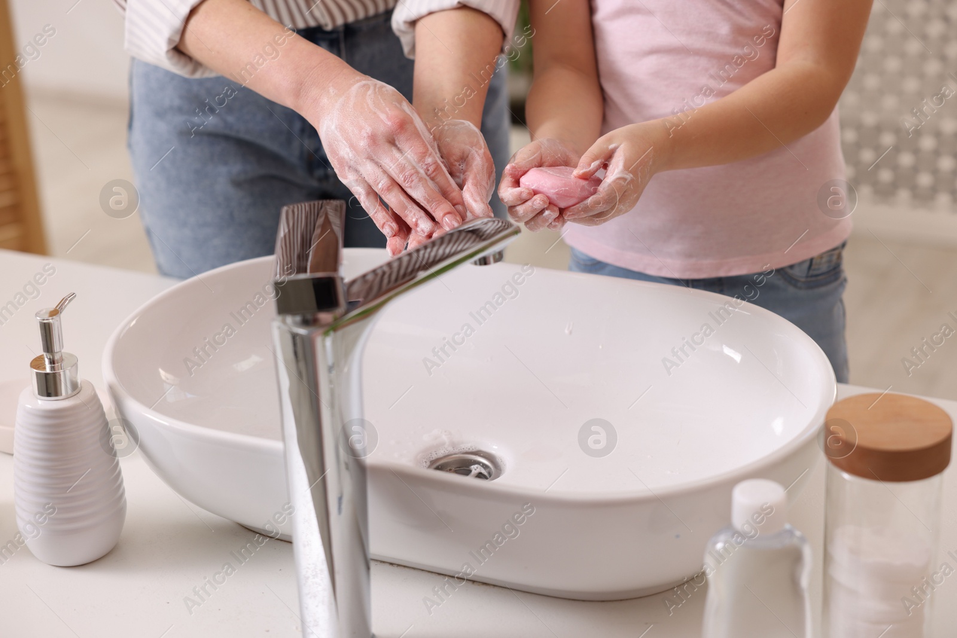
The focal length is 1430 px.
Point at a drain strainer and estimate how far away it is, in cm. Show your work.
Position in the image: (468, 465)
Opposite edges: (430, 463), (500, 470)
Size in the image = sqrt((500 - 430)^2 + (470 - 463)^2) = 70 px
Actual size: about 5.8 cm
Depth = focal length * actual size / size in the image = 1430 * 5.8 / 70 = 118.5 cm
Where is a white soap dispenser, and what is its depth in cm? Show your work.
Position in the image: (65, 459)
Opposite edges: (48, 308), (75, 564)
Size in the image = sqrt((75 - 48)^2 + (564 - 308)^2) = 257 px
Actual size: about 18.6 cm
Depth = focal length * actual size / size in the image = 1430 * 18.6 / 257 = 103.5 cm
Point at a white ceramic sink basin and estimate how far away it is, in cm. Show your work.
Position in the image: (494, 411)
Opposite edges: (109, 387), (816, 433)
Size in the image = sqrt((816 - 109)^2 + (433 - 387)^2) = 708 px
Actual size: about 57.7 cm
Depth = focal length * actual size / size in the image = 1430 * 57.7 / 708 = 116.5 cm
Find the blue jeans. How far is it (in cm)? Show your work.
Position in the image: (253, 153)
Opposite edges: (141, 193), (502, 73)
Size in the image = sqrt((502 - 141)^2 + (193 - 73)^2) = 380 px
Actual size: about 41.9 cm
Depth = focal length * actual size / size in the image = 1430 * 41.9 / 380 = 157.7 cm
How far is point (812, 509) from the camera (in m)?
1.094
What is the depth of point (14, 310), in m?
1.420
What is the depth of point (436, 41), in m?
1.351
